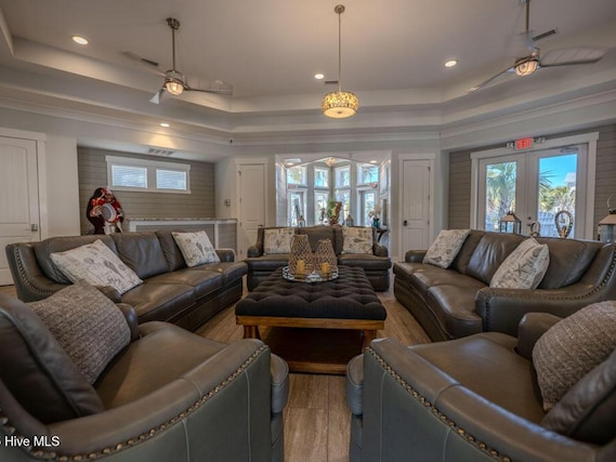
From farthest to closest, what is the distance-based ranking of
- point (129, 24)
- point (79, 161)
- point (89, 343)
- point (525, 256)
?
point (79, 161)
point (129, 24)
point (525, 256)
point (89, 343)

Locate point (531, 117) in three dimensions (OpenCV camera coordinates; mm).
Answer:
(3680, -1877, 4890)

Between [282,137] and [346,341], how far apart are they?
4.86 meters

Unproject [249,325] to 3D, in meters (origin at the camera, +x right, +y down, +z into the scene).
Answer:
(-0.42, 0.68, 2.11)

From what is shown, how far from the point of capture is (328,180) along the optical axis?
11.0 m

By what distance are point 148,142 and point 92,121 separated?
881mm

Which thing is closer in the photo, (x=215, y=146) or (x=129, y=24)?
(x=129, y=24)

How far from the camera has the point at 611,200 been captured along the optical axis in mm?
4441

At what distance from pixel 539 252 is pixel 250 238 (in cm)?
543

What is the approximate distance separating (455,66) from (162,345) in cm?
509

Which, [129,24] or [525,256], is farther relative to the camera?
[129,24]

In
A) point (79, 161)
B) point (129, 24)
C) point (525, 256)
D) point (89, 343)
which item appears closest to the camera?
point (89, 343)

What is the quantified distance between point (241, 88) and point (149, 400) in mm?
5219

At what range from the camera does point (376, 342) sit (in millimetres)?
1118

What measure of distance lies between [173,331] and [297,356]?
1040 mm

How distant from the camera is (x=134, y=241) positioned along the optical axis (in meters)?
3.04

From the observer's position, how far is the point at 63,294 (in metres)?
1.14

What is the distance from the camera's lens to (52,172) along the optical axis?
4.64 meters

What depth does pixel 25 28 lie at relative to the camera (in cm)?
340

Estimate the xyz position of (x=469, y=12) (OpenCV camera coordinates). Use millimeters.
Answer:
(1739, -2358, 3188)

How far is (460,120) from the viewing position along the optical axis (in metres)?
5.32

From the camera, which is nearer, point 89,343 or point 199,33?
point 89,343

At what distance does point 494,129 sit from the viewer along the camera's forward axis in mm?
5320
